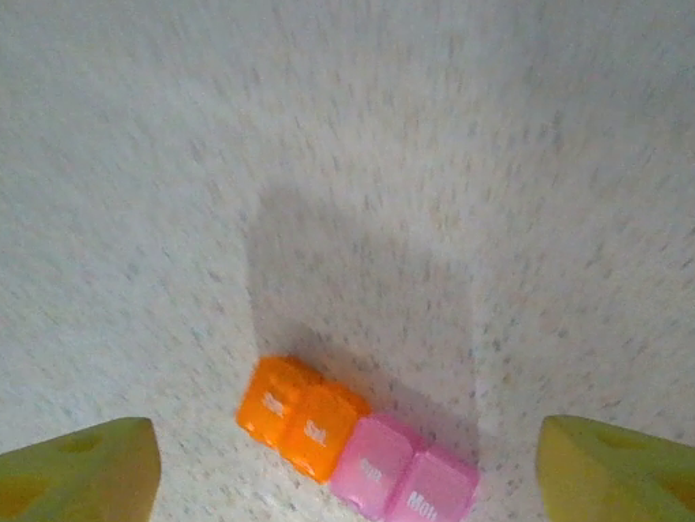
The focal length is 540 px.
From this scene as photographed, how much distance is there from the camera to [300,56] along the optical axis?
300 millimetres

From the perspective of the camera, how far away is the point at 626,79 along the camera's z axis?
0.232 meters

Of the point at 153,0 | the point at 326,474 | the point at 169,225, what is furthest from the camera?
the point at 153,0

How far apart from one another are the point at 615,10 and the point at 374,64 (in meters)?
0.116

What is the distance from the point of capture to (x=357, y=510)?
238mm

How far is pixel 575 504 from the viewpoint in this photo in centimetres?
8.2

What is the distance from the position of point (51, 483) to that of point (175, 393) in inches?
10.08

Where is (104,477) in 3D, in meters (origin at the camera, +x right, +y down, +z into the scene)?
(-0.034, 0.030, 0.074)

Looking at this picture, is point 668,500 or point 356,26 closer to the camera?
point 668,500

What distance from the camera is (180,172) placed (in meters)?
0.326

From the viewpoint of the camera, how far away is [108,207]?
347mm

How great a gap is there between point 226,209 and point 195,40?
115 millimetres

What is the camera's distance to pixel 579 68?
24.0 centimetres

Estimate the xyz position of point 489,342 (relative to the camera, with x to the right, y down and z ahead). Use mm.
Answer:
(65, 37, 245)

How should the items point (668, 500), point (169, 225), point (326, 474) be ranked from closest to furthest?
1. point (668, 500)
2. point (326, 474)
3. point (169, 225)

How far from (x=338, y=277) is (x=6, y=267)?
26.6 centimetres

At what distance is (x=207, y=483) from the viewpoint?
296mm

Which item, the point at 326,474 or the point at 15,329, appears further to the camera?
the point at 15,329

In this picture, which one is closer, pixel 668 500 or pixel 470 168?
pixel 668 500

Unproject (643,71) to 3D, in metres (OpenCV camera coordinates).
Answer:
(0.129, -0.082, 0.229)

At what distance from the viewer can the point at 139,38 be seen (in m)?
0.351

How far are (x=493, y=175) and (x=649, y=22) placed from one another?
0.092 meters

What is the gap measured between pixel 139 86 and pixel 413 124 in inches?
7.62
